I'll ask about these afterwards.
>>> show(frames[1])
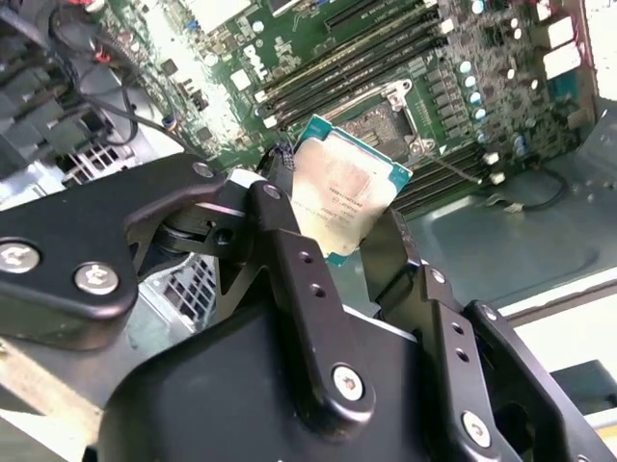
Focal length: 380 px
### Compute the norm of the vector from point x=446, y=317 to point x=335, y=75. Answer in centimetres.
About 25.1 centimetres.

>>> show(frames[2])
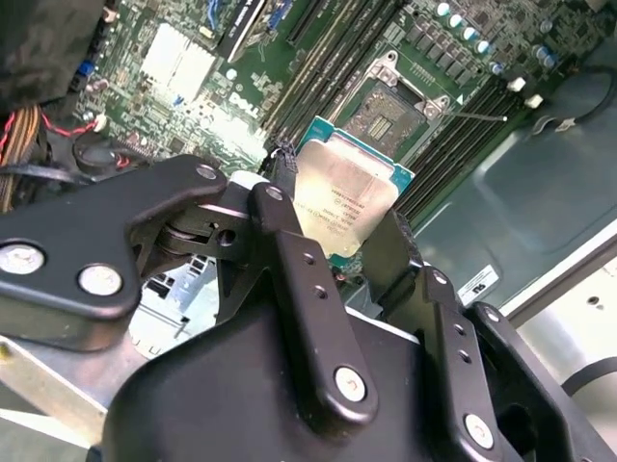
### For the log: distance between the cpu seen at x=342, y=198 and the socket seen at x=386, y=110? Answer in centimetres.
I get 18.3 centimetres.

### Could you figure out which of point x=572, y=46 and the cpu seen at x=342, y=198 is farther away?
Point x=572, y=46, it's more distant.

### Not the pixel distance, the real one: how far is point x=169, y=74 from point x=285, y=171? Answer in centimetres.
Just about 21.0 centimetres.

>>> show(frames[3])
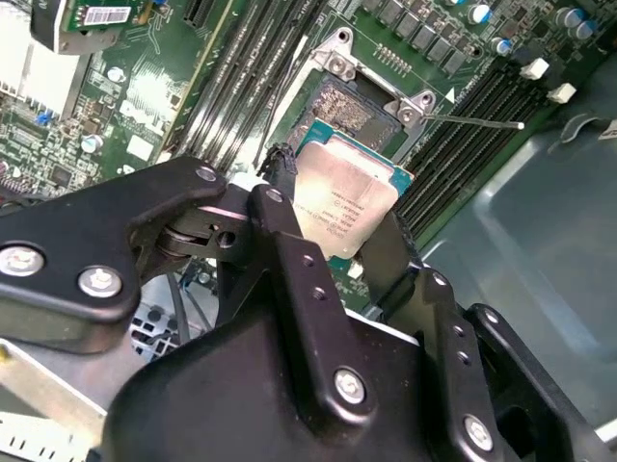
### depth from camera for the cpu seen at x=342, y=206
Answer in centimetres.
Estimated at 15.6 centimetres.

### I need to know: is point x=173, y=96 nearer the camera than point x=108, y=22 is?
No

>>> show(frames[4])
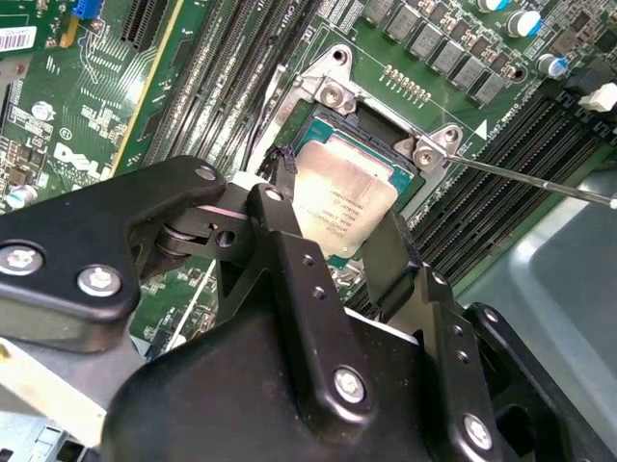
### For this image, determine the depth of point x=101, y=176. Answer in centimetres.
Maybe 17.4 centimetres.

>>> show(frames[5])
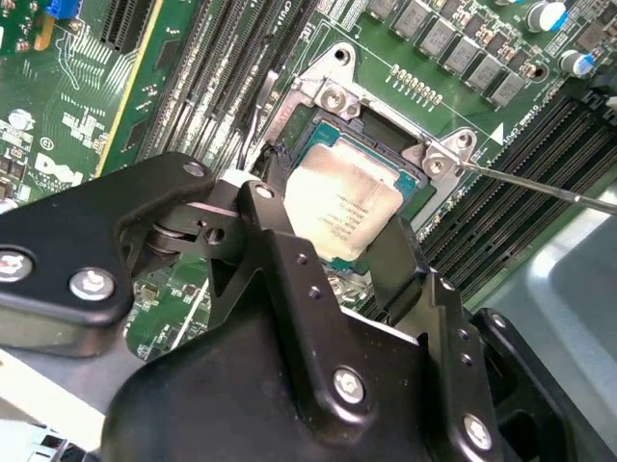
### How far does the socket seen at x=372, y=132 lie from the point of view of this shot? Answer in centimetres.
Roughly 14.4 centimetres.

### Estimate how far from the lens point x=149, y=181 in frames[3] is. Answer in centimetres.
About 9.3 centimetres from the camera.

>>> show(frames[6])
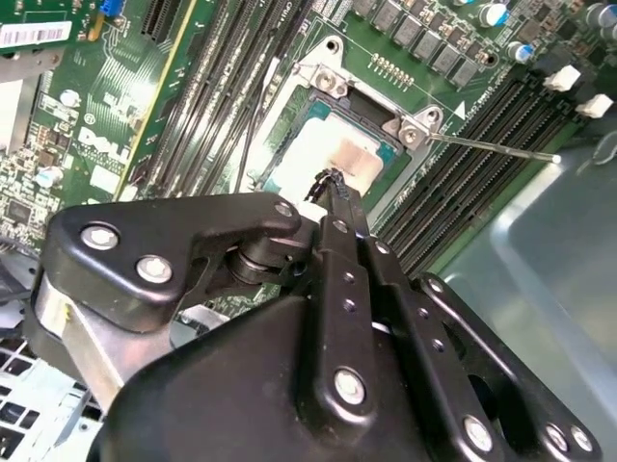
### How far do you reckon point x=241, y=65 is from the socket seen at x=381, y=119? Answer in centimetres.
approx 6.8 centimetres

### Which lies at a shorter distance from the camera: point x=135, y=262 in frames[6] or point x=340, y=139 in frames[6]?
It looks like point x=135, y=262 in frames[6] is nearer.

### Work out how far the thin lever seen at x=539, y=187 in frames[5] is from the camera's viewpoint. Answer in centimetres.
I'd say 10.9 centimetres.

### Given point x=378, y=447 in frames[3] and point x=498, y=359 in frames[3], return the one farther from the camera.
Looks like point x=498, y=359 in frames[3].

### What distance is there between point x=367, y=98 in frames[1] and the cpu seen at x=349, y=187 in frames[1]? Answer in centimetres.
Close to 18.8 centimetres.

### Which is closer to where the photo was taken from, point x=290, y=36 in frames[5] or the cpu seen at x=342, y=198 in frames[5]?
It looks like point x=290, y=36 in frames[5] is nearer.

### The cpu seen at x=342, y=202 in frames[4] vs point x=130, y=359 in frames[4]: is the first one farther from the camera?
Yes

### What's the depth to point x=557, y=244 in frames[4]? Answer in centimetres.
Roughly 17.0 centimetres.

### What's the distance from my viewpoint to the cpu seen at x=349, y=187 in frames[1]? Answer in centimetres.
It's about 15.2 centimetres away.

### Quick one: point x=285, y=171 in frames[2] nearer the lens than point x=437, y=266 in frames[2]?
Yes

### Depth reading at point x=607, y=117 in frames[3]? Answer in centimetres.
It's about 18.0 centimetres away.

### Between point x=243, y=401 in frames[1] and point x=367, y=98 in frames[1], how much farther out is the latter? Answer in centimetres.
Something like 25.3 centimetres.

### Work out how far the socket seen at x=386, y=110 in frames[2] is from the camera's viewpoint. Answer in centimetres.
Its depth is about 30.9 centimetres.

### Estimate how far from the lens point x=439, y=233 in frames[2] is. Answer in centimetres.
The depth is 33.0 centimetres.

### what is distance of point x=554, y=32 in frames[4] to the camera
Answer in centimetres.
Maybe 13.9 centimetres.

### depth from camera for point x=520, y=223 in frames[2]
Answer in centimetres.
The depth is 25.8 centimetres.

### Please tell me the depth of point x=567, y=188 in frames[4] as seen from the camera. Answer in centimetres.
Maybe 10.5 centimetres.

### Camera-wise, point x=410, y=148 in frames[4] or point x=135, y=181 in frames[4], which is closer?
That's point x=135, y=181 in frames[4].

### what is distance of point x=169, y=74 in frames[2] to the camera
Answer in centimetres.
I'd estimate 29.3 centimetres.

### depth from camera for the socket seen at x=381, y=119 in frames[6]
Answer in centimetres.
Looks like 17.9 centimetres.

